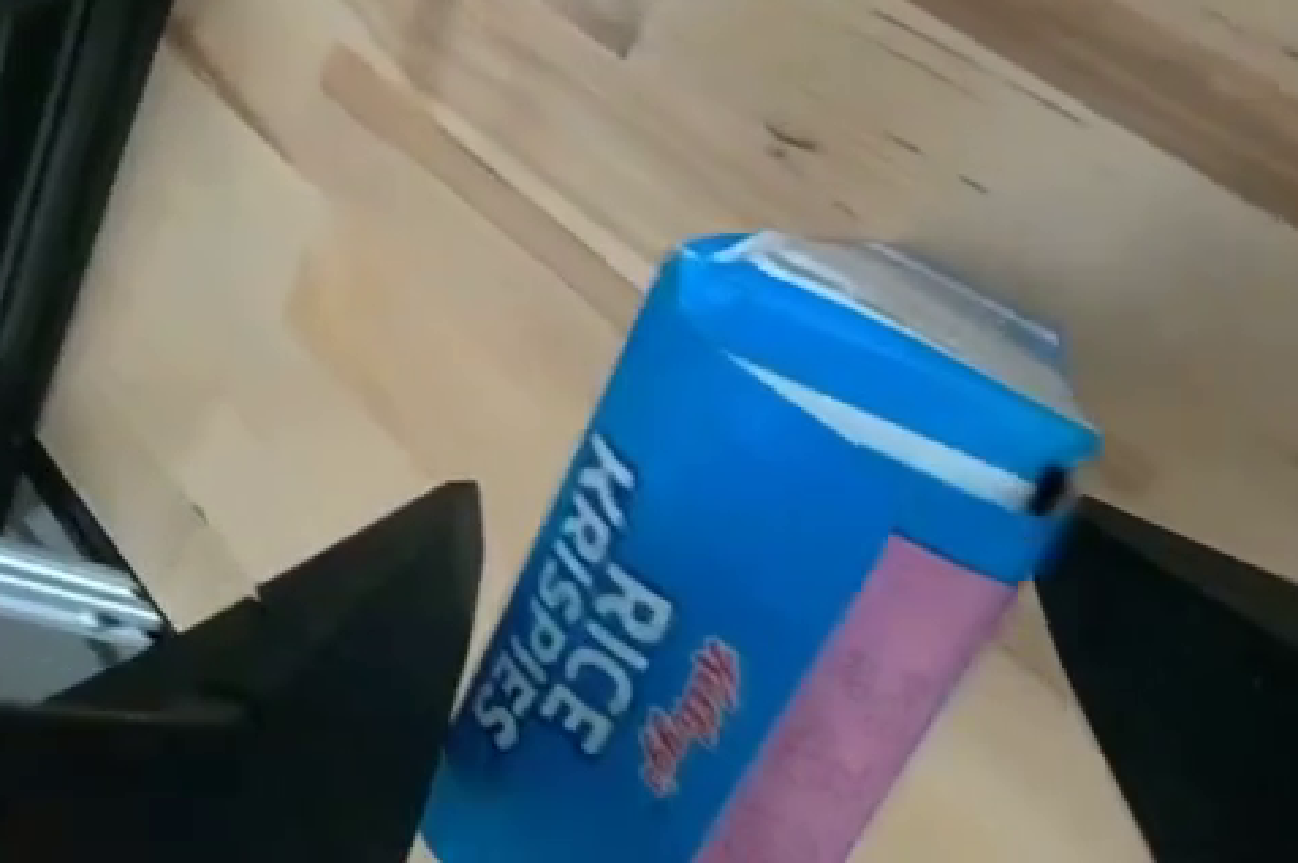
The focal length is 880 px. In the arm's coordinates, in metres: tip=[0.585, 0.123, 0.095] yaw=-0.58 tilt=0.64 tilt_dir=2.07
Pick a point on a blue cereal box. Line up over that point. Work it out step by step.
Blue cereal box: at (807, 519)
Going straight down, the gripper lands at: (776, 526)
Offset right in the image ≈ 0.016 m
Offset up in the image ≈ 0.008 m
Image right, in the arm's axes = (cos(yaw), sin(yaw)) = (cos(-0.58), sin(-0.58)) = (0.836, -0.548)
Image up, in the arm's axes = (-sin(yaw), cos(yaw)) = (0.548, 0.836)
Move = offset right × image right + offset up × image up = 0.016 × (0.836, -0.548) + 0.008 × (0.548, 0.836) = (0.018, -0.002) m
Target = tip + move = (0.585, 0.123) + (0.018, -0.002) = (0.603, 0.121) m
Length of the move = √(0.018² + (-0.002)²) = 0.018 m
Lined up before moving (within 0.02 m)? 0.018 < 0.02, so yes
